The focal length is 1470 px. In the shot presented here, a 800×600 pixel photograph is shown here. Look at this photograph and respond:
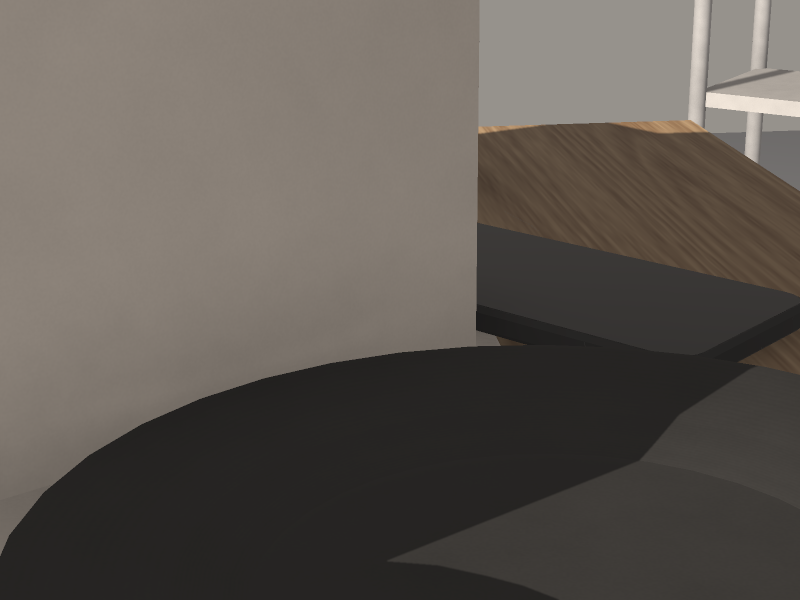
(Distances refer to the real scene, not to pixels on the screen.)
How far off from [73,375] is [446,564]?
0.102 meters

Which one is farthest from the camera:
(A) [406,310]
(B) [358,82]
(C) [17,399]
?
(A) [406,310]

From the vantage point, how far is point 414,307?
1.324 ft

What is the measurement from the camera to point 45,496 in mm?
307

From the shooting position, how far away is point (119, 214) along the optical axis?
0.338 metres

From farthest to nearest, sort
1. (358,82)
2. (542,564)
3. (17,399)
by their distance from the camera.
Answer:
(358,82), (17,399), (542,564)

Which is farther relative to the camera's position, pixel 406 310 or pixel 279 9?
pixel 406 310

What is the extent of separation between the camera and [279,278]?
37.2cm

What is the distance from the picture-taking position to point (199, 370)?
363 millimetres

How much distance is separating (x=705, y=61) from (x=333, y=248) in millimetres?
1342

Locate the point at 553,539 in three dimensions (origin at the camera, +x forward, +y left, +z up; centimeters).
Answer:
(30.8, -3.2, -5.0)

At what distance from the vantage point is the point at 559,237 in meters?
0.542

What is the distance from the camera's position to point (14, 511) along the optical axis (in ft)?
1.087

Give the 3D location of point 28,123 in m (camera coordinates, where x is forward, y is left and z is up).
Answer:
(0.318, 0.080, 0.038)

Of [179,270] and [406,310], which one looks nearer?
[179,270]

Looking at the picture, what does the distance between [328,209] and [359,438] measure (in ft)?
0.209

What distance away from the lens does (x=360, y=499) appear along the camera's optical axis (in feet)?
1.072

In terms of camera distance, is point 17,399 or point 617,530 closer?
point 617,530

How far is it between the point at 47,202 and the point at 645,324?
0.180 metres

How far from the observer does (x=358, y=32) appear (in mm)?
368

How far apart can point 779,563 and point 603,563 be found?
3.6 cm

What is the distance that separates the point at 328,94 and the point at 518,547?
0.417ft

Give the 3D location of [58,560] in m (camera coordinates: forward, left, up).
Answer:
(0.283, 0.066, -0.050)
